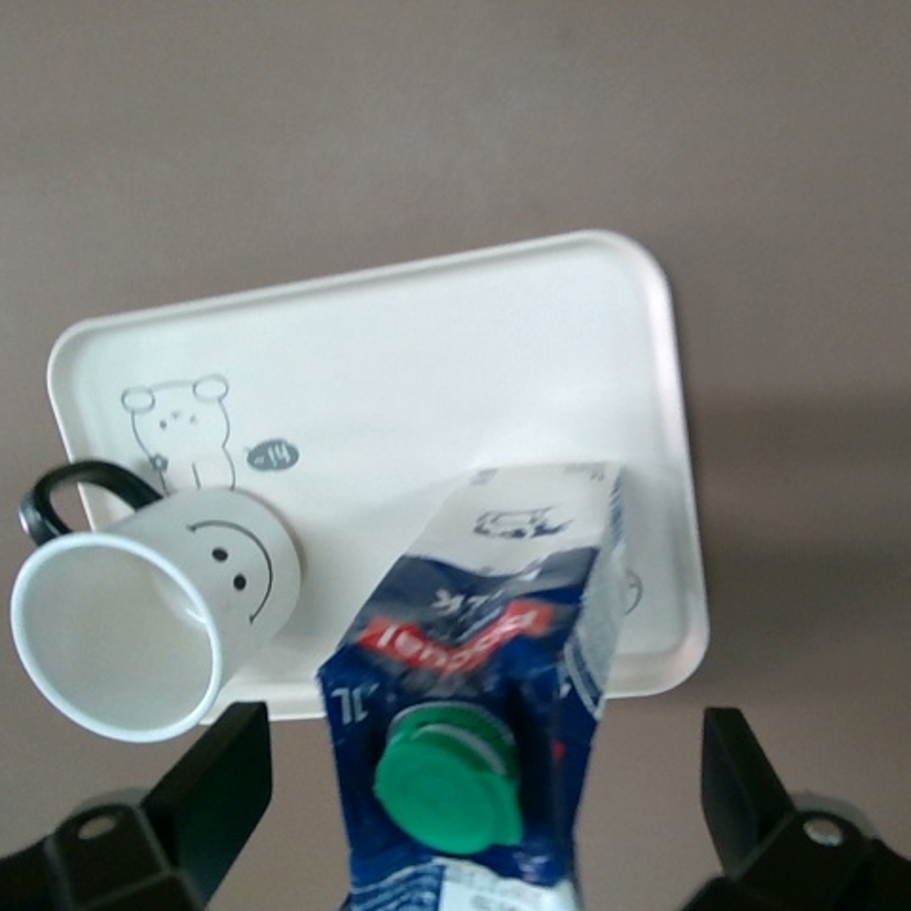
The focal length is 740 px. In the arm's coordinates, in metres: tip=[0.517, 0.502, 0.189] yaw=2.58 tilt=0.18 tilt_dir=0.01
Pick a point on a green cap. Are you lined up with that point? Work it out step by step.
Green cap: at (446, 782)
Where the gripper would land: (494, 724)
Error right in the picture ≈ -0.010 m
Error up in the picture ≈ -0.011 m
Picture right, in the arm's axes = (cos(yaw), sin(yaw)) = (cos(2.58), sin(2.58)) = (-0.846, 0.533)
Picture up, in the arm's axes = (-sin(yaw), cos(yaw)) = (-0.533, -0.846)
Move = error right × picture right + error up × picture up = -0.010 × (-0.846, 0.533) + (-0.011) × (-0.533, -0.846) = (0.014, 0.004) m
Target = tip + move = (0.517, 0.502) + (0.014, 0.004) = (0.531, 0.506) m
Length of the move = √(0.014² + 0.004²) = 0.015 m
Lined up (within 0.02 m)? 0.015 < 0.02, so yes
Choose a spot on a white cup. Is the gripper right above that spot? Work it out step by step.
White cup: at (139, 615)
Where the gripper would land: (494, 724)
Error right in the picture ≈ -0.210 m
Error up in the picture ≈ -0.054 m, ignoring height (the point only appears above the landing spot because of the viewpoint)
Picture right, in the arm's axes = (cos(yaw), sin(yaw)) = (cos(2.58), sin(2.58)) = (-0.846, 0.533)
Picture up, in the arm's axes = (-sin(yaw), cos(yaw)) = (-0.533, -0.846)
Move = error right × picture right + error up × picture up = -0.210 × (-0.846, 0.533) + (-0.054) × (-0.533, -0.846) = (0.206, -0.066) m
Target = tip + move = (0.517, 0.502) + (0.206, -0.066) = (0.723, 0.436) m
Length of the move = √(0.206² + (-0.066)²) = 0.216 m
Lined up (within 0.02 m)? 0.216 ≥ 0.02, so no
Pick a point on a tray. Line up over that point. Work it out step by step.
Tray: at (340, 397)
Where the gripper would land: (494, 724)
Error right in the picture ≈ -0.115 m
Error up in the picture ≈ 0.048 m
Picture right, in the arm's axes = (cos(yaw), sin(yaw)) = (cos(2.58), sin(2.58)) = (-0.846, 0.533)
Picture up, in the arm's axes = (-sin(yaw), cos(yaw)) = (-0.533, -0.846)
Move = error right × picture right + error up × picture up = -0.115 × (-0.846, 0.533) + 0.048 × (-0.533, -0.846) = (0.072, -0.102) m
Target = tip + move = (0.517, 0.502) + (0.072, -0.102) = (0.589, 0.400) m
Length of the move = √(0.072² + (-0.102)²) = 0.125 m
Lined up already (within 0.02 m)? 0.125 ≥ 0.02, so no
